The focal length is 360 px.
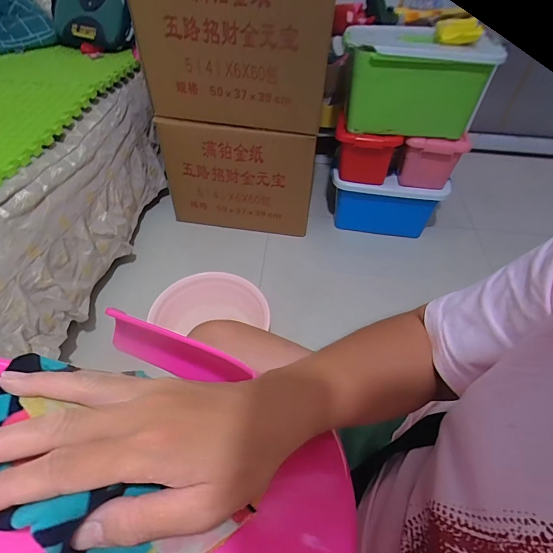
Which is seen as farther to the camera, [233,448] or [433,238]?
[433,238]

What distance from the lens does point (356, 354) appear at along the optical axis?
0.933ft

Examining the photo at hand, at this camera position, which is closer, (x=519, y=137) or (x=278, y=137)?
(x=278, y=137)

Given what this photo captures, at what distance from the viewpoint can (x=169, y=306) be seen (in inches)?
40.75

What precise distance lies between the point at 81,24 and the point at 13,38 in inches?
10.09

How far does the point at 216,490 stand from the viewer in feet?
0.558

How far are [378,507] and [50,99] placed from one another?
1298 millimetres

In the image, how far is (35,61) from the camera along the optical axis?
1209mm

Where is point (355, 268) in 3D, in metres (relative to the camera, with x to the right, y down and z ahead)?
(0.314, -0.033, 1.430)

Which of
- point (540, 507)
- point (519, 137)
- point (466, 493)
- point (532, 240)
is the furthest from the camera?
point (519, 137)

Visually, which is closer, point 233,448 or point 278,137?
point 233,448

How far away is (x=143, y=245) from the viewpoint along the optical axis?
1356mm

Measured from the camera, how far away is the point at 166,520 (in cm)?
16.3

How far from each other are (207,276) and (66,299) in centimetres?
37.0

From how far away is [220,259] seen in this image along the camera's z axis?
1416 mm

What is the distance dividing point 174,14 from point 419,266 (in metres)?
1.187

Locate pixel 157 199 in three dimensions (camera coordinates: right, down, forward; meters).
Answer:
(-0.484, -0.311, 1.460)

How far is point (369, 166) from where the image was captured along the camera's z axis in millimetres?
1215

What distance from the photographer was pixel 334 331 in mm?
1484

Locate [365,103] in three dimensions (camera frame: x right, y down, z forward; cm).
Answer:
(26.1, -50.4, 105.1)

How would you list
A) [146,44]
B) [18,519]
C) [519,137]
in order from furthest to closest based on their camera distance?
[519,137] > [146,44] > [18,519]

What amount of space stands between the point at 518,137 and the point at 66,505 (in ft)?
6.954

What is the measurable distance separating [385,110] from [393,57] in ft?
0.681
